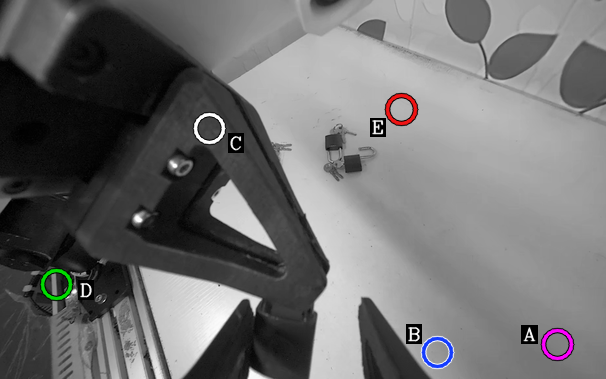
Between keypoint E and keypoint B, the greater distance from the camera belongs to keypoint E.
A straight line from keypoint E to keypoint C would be 18.1 inches long.
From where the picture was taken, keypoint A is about 9.1 inches away.
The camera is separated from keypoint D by 13.8 inches.
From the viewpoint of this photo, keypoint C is 2.6 inches away.
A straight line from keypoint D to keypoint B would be 21.3 inches long.
